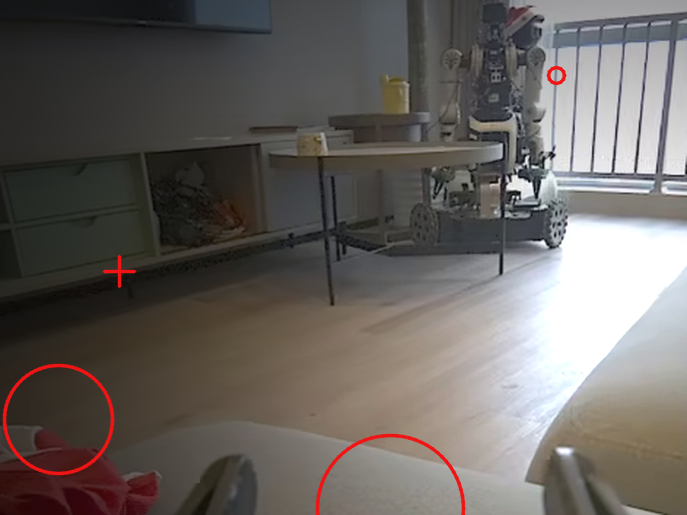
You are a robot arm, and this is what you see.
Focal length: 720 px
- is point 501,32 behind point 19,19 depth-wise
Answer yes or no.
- yes
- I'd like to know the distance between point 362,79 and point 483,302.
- 1.45m
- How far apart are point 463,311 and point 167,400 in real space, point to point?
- 0.88m
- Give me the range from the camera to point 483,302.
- 2.12m
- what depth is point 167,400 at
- 1.56m
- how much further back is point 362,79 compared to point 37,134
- 1.02m
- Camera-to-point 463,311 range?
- 2.04m
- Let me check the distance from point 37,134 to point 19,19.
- 0.31m
